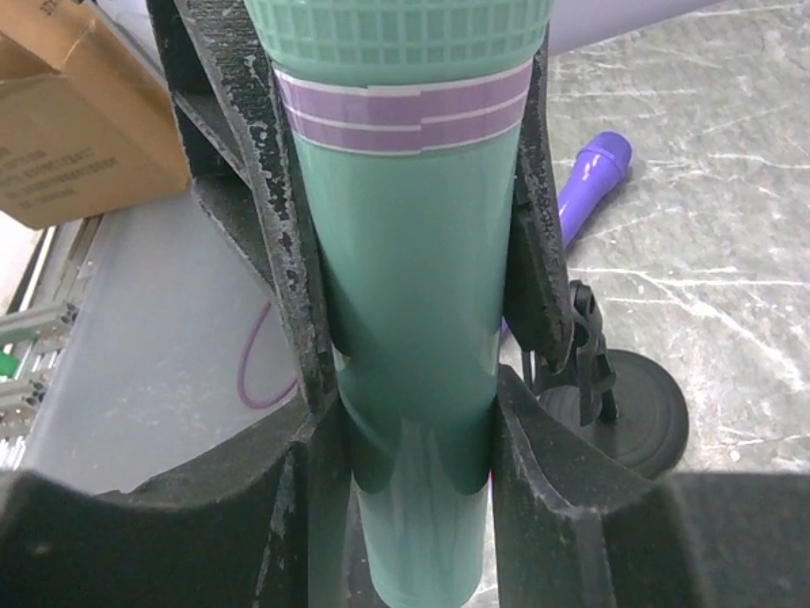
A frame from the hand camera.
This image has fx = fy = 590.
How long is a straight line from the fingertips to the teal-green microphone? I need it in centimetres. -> 9.3 centimeters.
